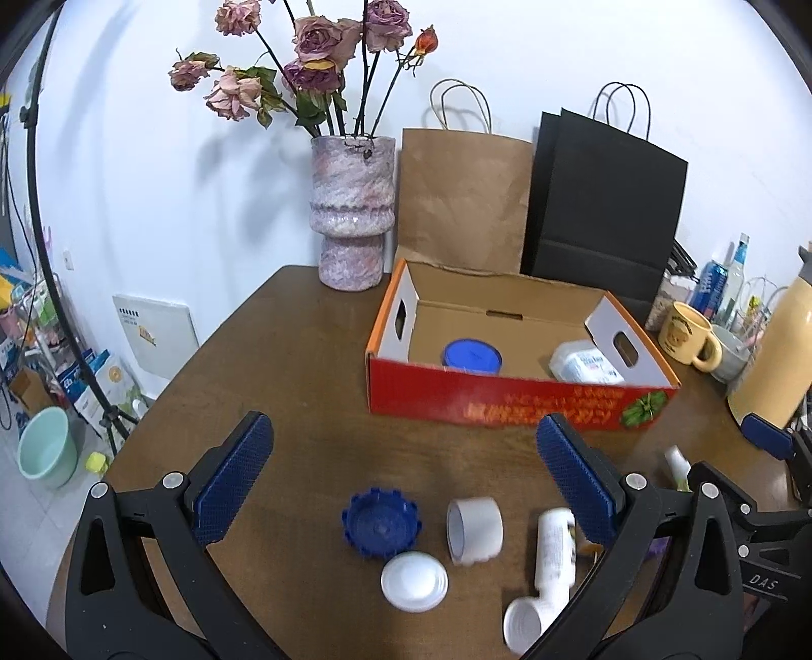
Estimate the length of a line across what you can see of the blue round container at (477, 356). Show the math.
Actual span ≈ 6.6 cm
Opposite edges: (444, 350), (502, 360)
Apparent span = √((502 − 444)² + (360 − 350)²) = 59 px
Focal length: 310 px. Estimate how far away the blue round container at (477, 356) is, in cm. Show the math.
Depth = focal length × actual span ÷ apparent span = 310 × 6.6 ÷ 59 = 34.7 cm
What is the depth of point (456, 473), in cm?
23.2
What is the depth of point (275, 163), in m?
0.49
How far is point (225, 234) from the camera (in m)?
0.57
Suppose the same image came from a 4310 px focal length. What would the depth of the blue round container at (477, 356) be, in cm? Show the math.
Depth = focal length × actual span ÷ apparent span = 4310 × 6.6 ÷ 59 = 482.1 cm
